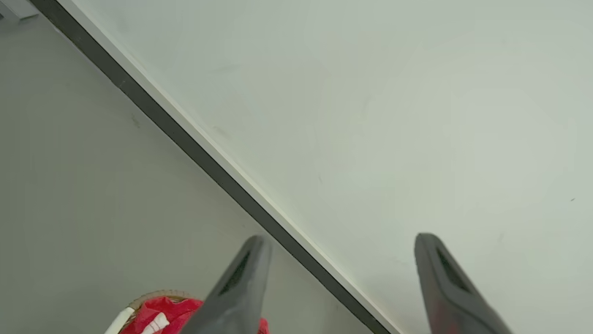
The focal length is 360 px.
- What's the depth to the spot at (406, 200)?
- About 0.742 m
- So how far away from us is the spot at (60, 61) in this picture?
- About 0.690 m
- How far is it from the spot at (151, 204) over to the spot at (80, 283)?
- About 0.192 m
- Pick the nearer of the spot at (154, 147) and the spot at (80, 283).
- The spot at (80, 283)
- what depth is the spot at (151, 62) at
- About 0.723 m
